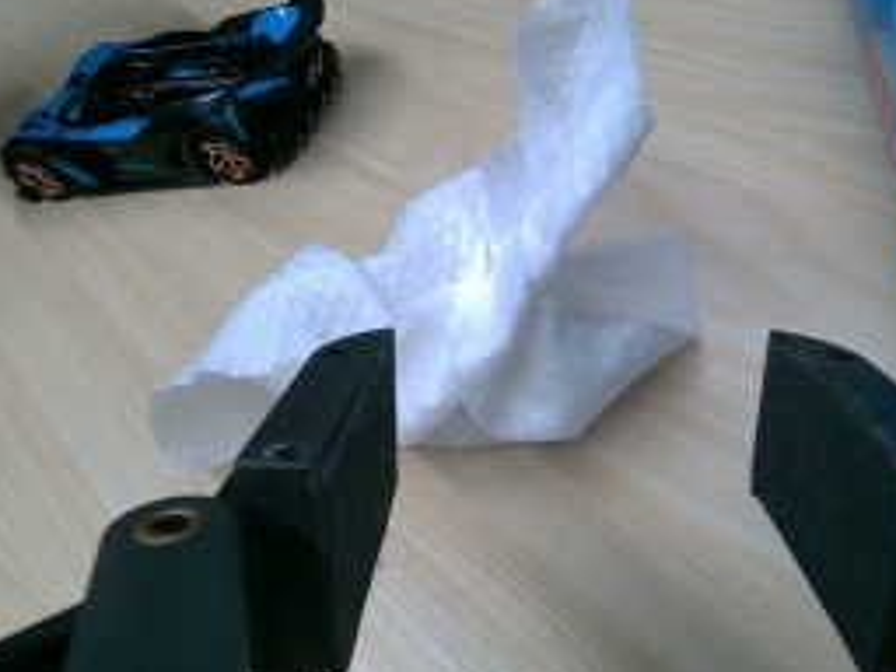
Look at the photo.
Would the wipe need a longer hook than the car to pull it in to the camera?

no

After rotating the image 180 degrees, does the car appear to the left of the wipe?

no

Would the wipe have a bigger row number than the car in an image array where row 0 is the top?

yes

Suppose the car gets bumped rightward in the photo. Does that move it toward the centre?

yes

